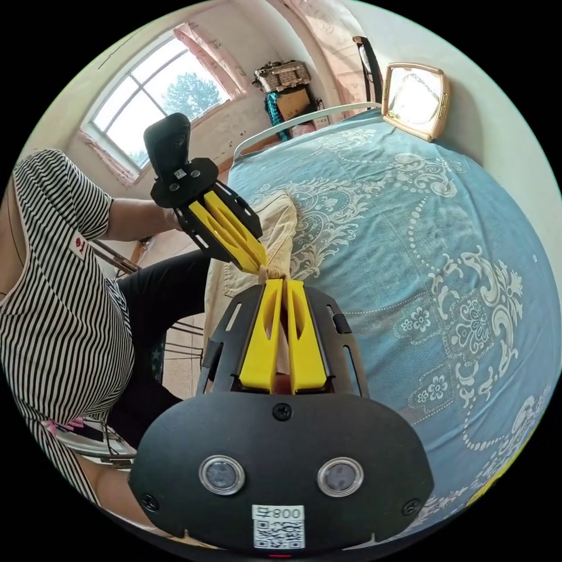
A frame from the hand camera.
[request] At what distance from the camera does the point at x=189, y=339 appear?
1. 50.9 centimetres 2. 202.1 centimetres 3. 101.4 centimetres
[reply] 3.
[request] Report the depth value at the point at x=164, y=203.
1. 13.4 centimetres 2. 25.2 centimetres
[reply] 1.
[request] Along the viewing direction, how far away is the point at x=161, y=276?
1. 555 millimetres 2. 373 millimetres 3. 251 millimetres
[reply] 2.
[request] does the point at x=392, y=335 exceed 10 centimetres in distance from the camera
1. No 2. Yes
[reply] 2.
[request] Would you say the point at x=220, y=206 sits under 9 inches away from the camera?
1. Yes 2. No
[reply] 1.
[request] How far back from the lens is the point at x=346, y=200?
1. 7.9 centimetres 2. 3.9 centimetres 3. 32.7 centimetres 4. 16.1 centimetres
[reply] 3.
